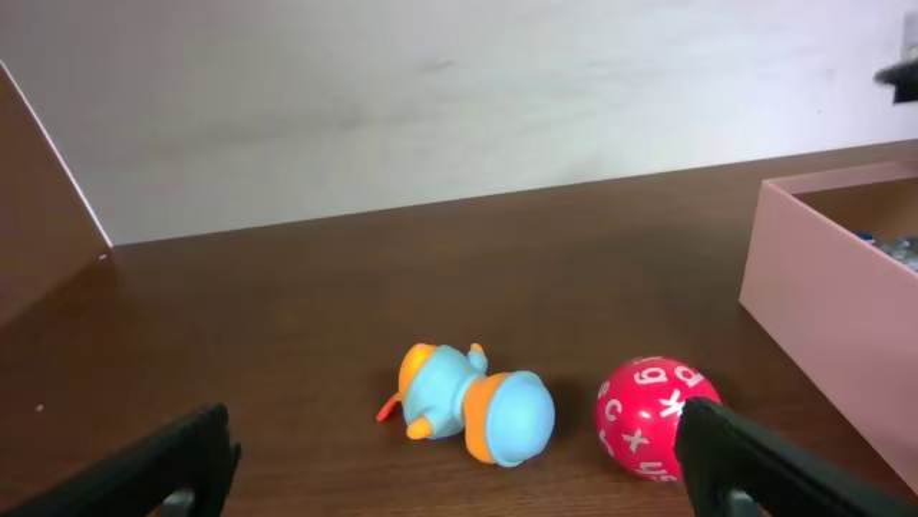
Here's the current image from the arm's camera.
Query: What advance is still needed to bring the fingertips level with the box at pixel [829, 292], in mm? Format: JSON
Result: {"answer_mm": 156}
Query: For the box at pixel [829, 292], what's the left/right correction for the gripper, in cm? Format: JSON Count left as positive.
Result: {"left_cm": -20.9}
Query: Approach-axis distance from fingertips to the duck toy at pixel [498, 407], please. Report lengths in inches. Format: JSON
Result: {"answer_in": 4.8}
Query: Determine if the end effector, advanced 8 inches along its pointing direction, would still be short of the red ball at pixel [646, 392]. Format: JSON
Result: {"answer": false}
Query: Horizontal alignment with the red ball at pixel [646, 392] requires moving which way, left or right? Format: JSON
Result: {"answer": "right"}
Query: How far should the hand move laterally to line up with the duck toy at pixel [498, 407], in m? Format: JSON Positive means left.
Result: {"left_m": -0.021}
